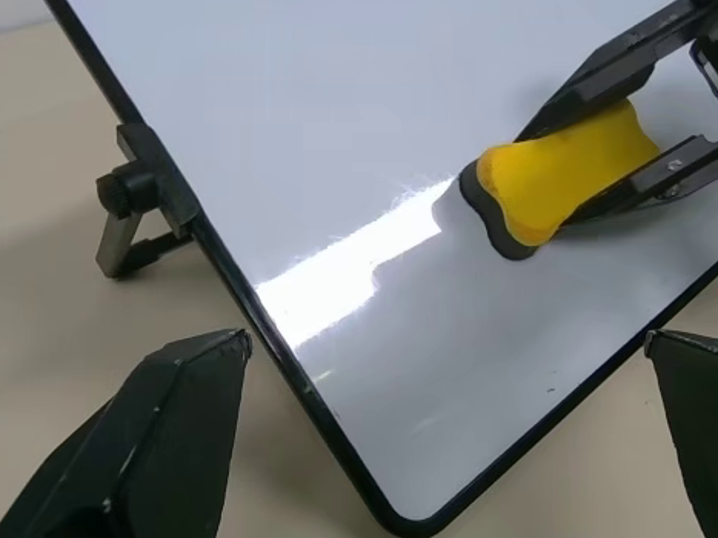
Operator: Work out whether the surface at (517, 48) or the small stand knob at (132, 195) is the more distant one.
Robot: the surface at (517, 48)
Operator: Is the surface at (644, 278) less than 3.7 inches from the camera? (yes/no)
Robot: no
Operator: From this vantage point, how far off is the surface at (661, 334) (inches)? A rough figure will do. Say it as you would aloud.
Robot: four inches
